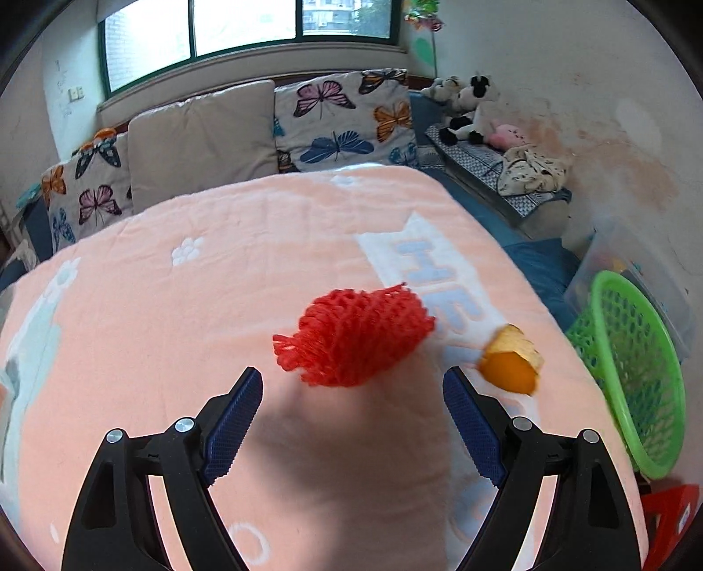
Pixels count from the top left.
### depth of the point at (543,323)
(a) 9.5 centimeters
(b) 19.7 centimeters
(b)

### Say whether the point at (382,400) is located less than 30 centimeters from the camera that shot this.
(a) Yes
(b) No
(a)

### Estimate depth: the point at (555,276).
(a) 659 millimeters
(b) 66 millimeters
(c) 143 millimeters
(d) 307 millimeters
(a)

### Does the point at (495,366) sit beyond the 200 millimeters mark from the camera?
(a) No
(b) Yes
(a)

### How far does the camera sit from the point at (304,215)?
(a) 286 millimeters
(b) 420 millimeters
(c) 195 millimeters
(a)

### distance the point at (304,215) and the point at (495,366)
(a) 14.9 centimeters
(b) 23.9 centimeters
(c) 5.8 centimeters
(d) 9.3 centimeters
(b)

